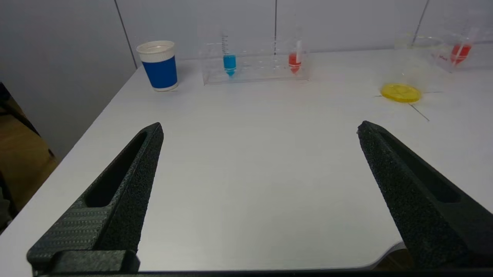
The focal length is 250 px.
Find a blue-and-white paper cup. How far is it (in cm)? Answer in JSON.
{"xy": [156, 51], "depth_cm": 49.4}
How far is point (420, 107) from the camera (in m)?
0.45
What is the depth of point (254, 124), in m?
0.43
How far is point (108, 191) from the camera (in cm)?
8.2
